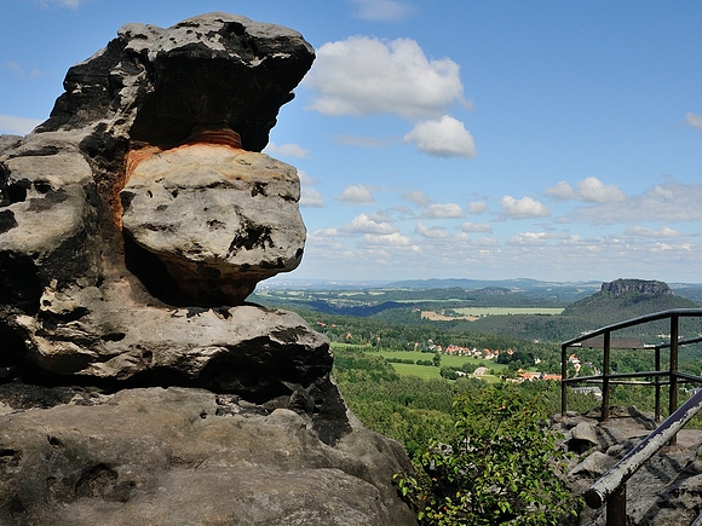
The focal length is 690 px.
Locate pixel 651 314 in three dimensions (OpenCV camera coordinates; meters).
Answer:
(3.41, 0.59, 7.62)

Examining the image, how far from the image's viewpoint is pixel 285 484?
553 cm

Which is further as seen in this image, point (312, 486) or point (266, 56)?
point (266, 56)

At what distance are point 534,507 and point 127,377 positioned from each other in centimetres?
444

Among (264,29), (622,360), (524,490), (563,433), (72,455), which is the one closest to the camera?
(72,455)

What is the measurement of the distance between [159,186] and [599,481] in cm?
598

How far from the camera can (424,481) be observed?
7296mm

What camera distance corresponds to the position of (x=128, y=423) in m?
6.28

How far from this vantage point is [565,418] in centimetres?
1095

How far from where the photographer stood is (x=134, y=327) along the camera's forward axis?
717cm

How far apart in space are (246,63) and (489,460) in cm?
519

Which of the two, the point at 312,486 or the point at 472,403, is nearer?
the point at 312,486

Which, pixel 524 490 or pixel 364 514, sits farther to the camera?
pixel 524 490

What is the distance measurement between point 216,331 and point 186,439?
1.29 metres

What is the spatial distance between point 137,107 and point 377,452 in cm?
486

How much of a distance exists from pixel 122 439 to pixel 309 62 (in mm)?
4932

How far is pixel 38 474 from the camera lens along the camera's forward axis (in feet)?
17.2

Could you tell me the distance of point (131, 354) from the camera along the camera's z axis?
7.04 metres

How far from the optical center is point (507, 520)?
6904mm

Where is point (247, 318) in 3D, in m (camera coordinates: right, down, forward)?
(-1.10, 0.60, 7.58)

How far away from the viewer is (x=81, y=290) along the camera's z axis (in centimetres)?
702

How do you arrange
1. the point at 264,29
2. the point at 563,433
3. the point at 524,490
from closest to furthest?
the point at 524,490, the point at 264,29, the point at 563,433

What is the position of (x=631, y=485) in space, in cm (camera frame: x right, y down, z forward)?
(292, 232, 704)
